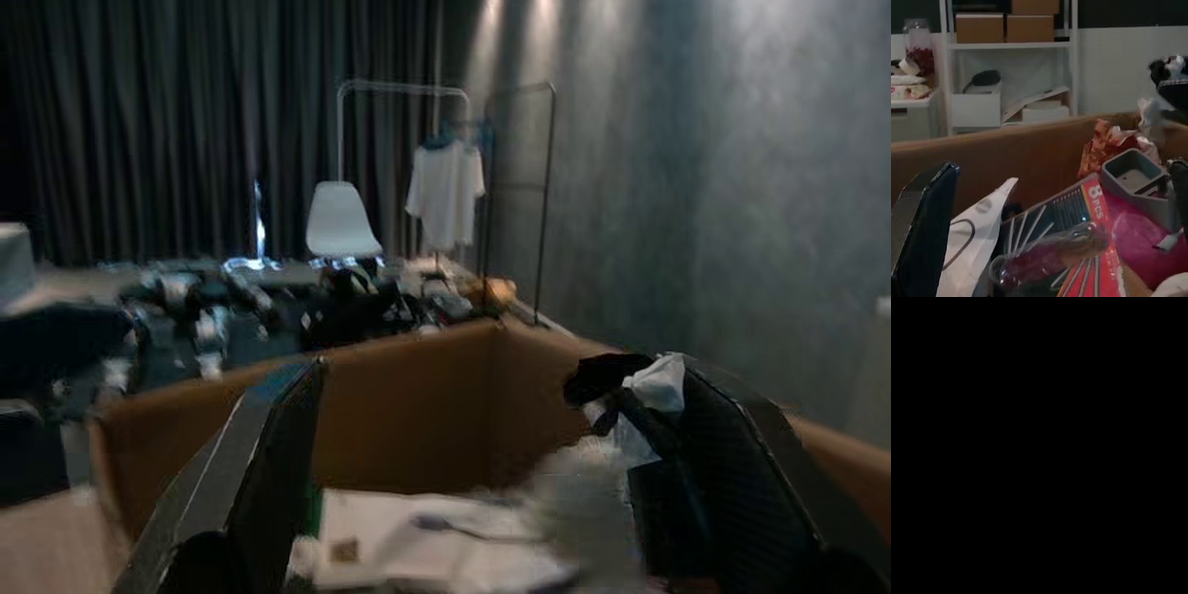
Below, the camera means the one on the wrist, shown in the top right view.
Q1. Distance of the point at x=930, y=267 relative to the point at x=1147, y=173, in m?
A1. Approximately 0.288 m.

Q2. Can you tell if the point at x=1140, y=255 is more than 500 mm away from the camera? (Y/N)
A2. N

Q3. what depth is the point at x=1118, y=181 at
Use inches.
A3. Its depth is about 13.0 in.

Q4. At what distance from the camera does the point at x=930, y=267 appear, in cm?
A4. It's about 8.2 cm away.

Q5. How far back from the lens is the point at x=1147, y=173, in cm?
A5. It's 34.1 cm away.

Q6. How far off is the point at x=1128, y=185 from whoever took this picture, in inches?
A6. The point at x=1128, y=185 sits about 13.1 in away.

